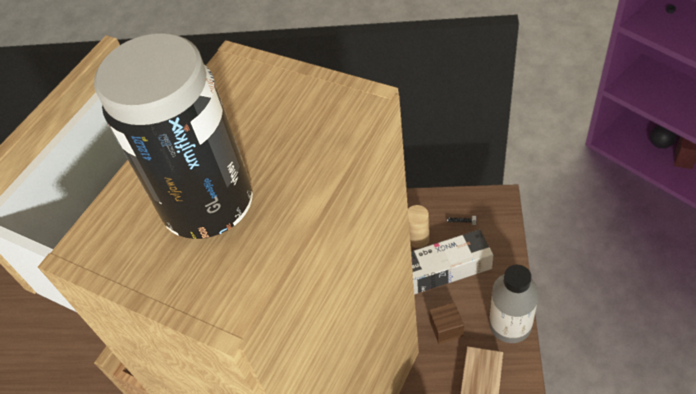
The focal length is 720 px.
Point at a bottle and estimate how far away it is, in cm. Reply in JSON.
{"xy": [513, 304], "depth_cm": 82.2}
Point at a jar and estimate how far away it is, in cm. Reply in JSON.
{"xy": [175, 134], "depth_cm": 39.3}
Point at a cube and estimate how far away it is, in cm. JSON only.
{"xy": [446, 322], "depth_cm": 88.1}
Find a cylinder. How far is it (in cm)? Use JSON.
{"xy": [418, 226], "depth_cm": 94.5}
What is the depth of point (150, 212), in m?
0.496
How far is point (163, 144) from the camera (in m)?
0.396
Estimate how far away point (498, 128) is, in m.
1.226
